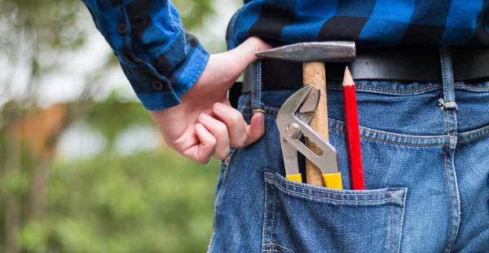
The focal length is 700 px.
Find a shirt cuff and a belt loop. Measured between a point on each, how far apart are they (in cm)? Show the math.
Shirt cuff: at (168, 85), depth ~ 73.2 cm
Belt loop: at (447, 78), depth ~ 72.8 cm
Offset in the image plane ~ 29.2 cm
Depth offset = 73.2 - 72.8 = 0.4 cm
Distance = sqrt(offset in the image plane**2 + depth offset**2) = sqrt(29.2**2 + 0.4**2) = 29.2 cm
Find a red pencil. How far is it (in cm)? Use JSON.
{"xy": [353, 132], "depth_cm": 71.4}
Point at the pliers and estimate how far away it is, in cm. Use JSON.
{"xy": [301, 128], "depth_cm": 72.2}
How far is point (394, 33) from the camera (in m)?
0.72
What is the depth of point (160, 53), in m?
0.72
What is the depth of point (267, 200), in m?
0.75
